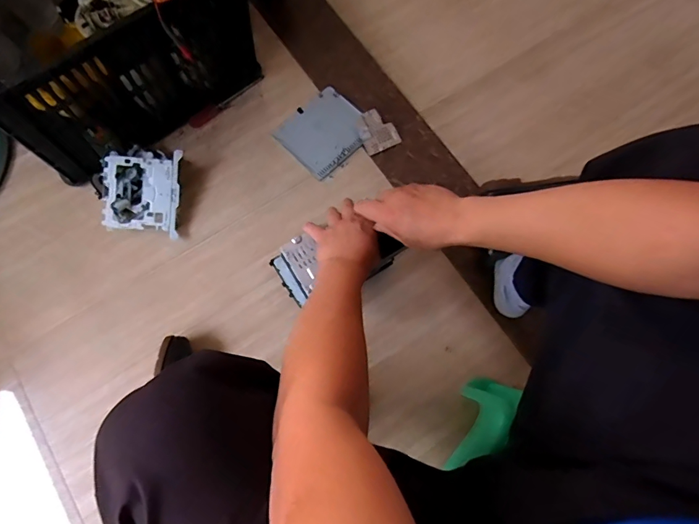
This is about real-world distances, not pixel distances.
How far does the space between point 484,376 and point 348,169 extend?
1.605 ft

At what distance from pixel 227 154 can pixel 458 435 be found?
2.356 feet

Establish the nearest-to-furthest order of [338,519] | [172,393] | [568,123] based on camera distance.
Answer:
[338,519] → [172,393] → [568,123]

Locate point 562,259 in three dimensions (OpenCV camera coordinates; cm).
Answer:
(19.9, -0.3, 41.7)

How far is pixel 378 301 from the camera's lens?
2.774ft

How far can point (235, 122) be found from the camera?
2.987 ft

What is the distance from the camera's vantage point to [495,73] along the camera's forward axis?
993 mm

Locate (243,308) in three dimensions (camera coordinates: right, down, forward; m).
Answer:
(-0.207, 0.090, 0.812)

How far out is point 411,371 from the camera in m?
0.821

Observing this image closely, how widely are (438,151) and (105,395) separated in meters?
0.812

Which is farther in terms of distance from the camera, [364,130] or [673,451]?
[364,130]

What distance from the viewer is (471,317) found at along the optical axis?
0.837m

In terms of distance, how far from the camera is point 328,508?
242mm

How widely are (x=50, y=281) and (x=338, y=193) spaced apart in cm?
60.1

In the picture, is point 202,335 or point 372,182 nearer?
point 202,335

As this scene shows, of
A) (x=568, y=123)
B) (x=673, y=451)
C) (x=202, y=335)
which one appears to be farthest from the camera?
(x=568, y=123)

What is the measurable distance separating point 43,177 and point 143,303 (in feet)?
1.182

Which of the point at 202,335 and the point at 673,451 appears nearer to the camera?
the point at 673,451

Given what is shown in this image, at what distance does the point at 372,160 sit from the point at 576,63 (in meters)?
0.583

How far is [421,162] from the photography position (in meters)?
0.920

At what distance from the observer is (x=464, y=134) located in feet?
3.253

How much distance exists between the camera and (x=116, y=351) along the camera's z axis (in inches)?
30.05

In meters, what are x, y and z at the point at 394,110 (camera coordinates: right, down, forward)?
(0.096, -0.332, 0.940)
